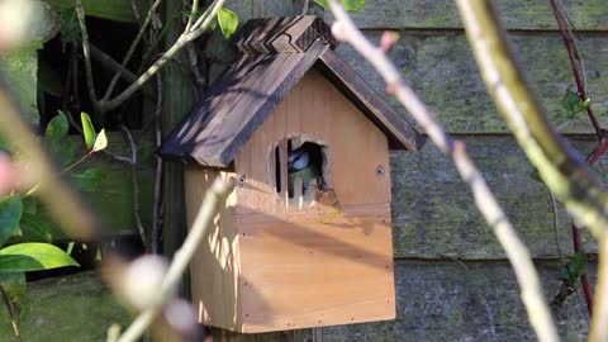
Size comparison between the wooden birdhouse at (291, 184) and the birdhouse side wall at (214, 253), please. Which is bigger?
the wooden birdhouse
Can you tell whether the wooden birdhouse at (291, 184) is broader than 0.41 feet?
yes
